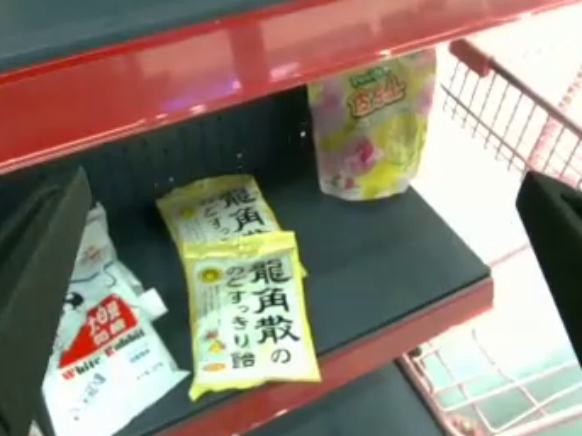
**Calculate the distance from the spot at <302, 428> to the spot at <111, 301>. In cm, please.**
48.2 cm.

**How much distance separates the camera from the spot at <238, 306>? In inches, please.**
23.5 in.

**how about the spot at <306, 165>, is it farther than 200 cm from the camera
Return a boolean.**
False

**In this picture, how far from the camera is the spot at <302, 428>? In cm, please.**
92.0 cm.

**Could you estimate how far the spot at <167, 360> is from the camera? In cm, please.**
55.8 cm.

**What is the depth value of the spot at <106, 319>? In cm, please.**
55.9 cm.

